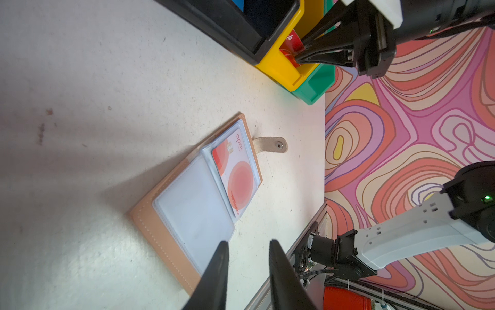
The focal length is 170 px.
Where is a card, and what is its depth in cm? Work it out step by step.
Position in the image: (229, 154)
Edge pixels: (225, 139), (247, 204)
Apparent size = √((247 − 225)² + (204 − 139)²) = 69 px
Real size ≈ 8.5 cm
Distance from the camera = focal length × real size / apparent size = 170 × 8.5 / 69 = 20.9 cm
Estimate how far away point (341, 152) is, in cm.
71.0
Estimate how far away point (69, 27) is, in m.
0.093
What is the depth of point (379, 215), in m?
0.643
